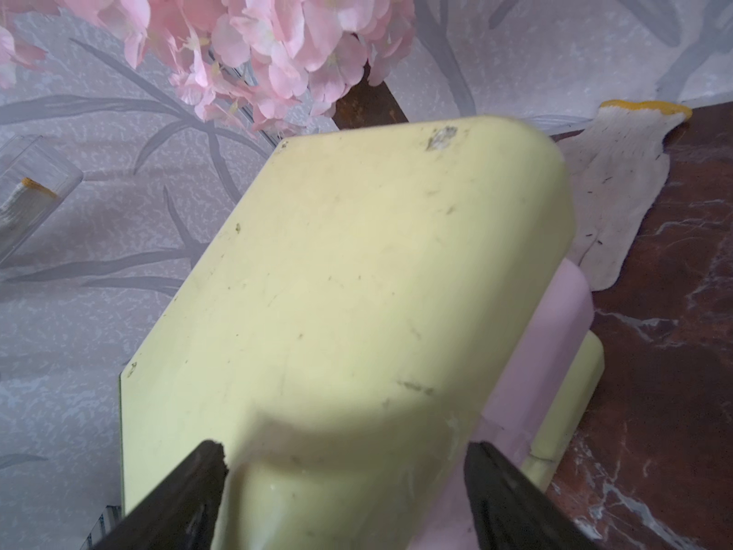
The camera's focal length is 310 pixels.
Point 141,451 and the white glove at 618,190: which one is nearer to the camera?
point 141,451
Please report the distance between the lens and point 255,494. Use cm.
8.5 centimetres
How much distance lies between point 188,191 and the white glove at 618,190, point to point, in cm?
63.3 centimetres
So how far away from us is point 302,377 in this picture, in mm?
98 millimetres
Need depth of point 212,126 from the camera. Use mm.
583 millimetres
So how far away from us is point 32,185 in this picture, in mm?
335 millimetres
